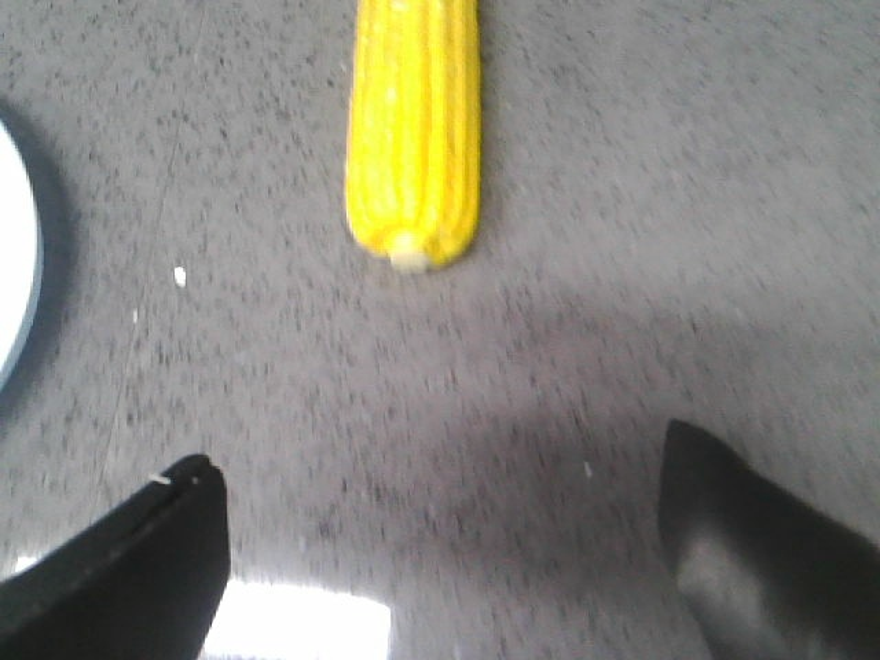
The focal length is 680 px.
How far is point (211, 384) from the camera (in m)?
0.258
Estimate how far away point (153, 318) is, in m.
0.264
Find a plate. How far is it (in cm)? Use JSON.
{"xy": [25, 261], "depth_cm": 25.2}
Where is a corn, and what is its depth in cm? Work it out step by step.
Location: (414, 120)
Endpoints: (349, 134), (479, 134)
Size in the image = 479 − 349 = 130 px
Actual size ≈ 4.8 cm
Depth = focal length × actual size ÷ size in the image = 680 × 4.8 ÷ 130 = 25.1 cm
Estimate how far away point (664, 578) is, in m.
0.244
